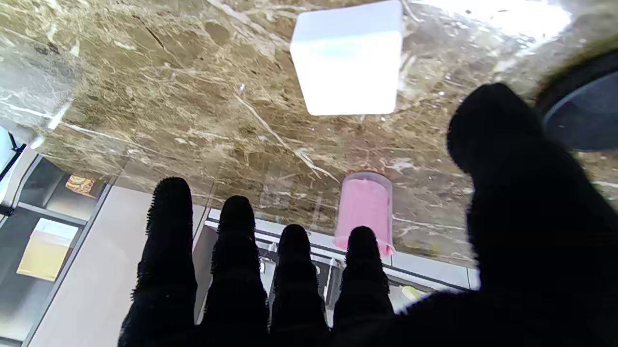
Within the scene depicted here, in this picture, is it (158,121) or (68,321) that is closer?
(158,121)

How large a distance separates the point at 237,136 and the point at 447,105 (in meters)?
0.205

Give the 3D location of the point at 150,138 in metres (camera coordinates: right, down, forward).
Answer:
(-0.193, -0.044, 0.340)

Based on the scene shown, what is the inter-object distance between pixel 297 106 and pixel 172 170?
0.287m

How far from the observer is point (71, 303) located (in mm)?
524

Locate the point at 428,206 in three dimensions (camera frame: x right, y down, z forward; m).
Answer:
(0.175, 0.047, 0.360)

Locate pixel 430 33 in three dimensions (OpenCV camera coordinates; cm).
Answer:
(7.7, -8.2, 15.4)

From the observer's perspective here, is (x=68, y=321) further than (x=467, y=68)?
Yes

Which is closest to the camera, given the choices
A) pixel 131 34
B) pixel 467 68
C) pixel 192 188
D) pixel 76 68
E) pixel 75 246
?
pixel 467 68

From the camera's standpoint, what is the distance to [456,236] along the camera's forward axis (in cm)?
44.3

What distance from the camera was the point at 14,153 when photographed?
576mm

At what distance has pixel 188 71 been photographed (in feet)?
0.722

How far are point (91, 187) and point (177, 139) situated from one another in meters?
0.438

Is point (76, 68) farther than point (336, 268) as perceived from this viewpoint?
No

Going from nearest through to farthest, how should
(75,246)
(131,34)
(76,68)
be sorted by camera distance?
1. (131,34)
2. (76,68)
3. (75,246)

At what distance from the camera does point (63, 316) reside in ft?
1.680

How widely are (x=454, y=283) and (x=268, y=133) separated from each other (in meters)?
0.693

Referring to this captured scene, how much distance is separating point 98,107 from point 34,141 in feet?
0.831

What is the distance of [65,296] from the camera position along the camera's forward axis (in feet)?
1.731

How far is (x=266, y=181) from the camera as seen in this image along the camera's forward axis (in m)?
0.392

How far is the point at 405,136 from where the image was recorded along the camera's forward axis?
0.782ft

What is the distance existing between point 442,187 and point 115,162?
49.8cm

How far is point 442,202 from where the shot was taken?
343 millimetres
